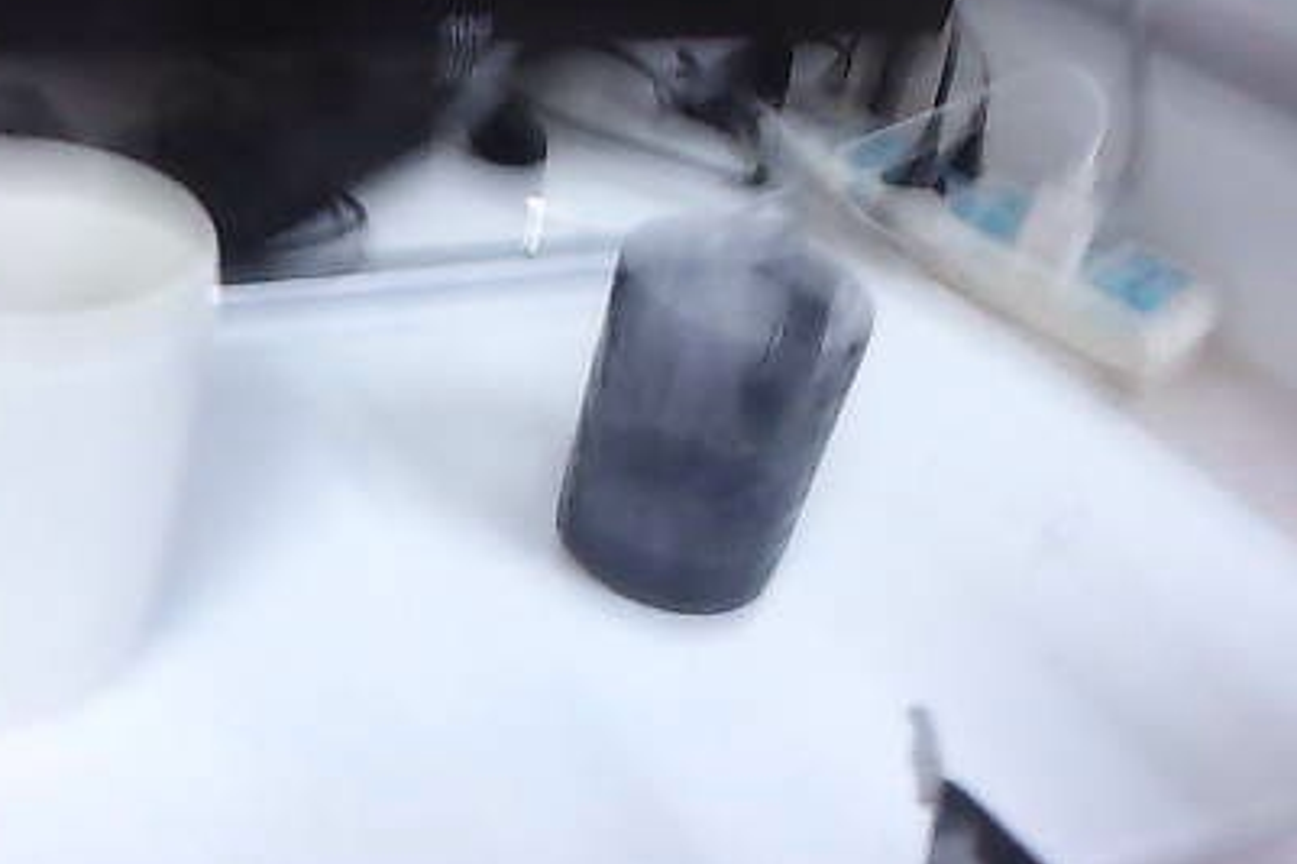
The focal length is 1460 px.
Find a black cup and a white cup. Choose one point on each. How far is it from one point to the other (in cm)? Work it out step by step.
Black cup: at (706, 341), depth ≈ 39.1 cm
White cup: at (1, 370), depth ≈ 29.6 cm
Difference across the image ≈ 15.5 cm
Depth difference = 39.1 - 29.6 = 9.5 cm
Distance = √(difference across the image² + depth difference²) = √(15.5² + 9.5²) = 18.2 cm
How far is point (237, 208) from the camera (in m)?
0.550
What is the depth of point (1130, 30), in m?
0.833
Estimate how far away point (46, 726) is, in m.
0.356
